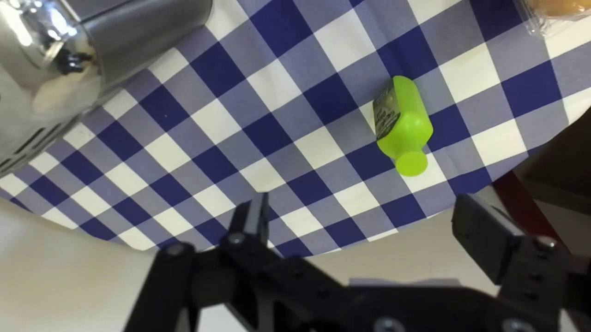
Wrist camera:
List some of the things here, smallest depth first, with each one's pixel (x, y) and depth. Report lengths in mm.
silver metal toaster: [60, 60]; 162 mm
green bottle: [403, 126]; 260 mm

